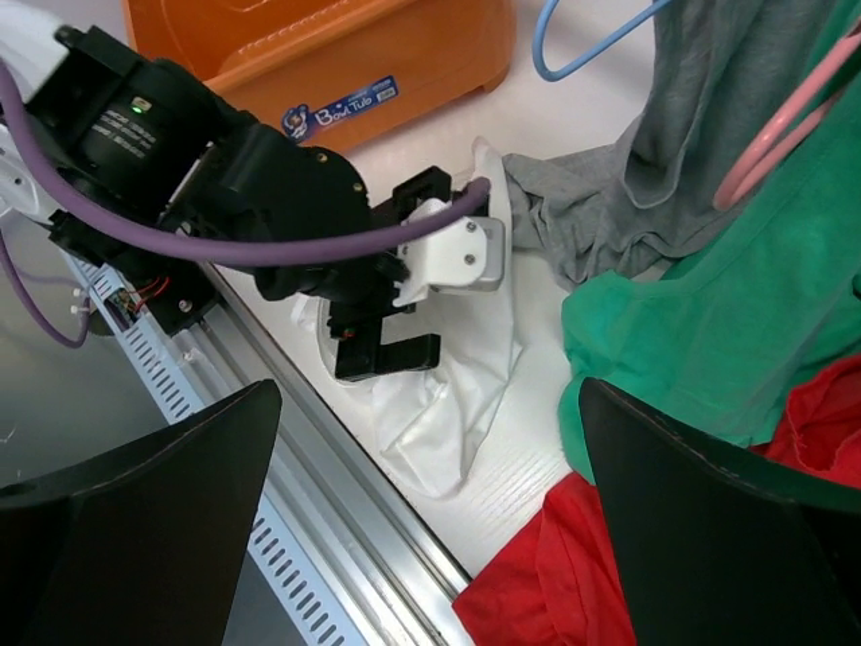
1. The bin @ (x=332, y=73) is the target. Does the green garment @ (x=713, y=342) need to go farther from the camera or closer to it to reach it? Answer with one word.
Farther
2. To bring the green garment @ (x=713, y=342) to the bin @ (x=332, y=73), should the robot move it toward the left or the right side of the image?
Left
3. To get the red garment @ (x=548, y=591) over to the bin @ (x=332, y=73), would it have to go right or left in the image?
Left
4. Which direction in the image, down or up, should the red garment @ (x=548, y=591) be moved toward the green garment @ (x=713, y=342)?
Up
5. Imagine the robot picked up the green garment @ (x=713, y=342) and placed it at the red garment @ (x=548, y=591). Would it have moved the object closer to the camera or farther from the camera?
Farther
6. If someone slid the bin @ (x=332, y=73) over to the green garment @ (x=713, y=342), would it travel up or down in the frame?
Down
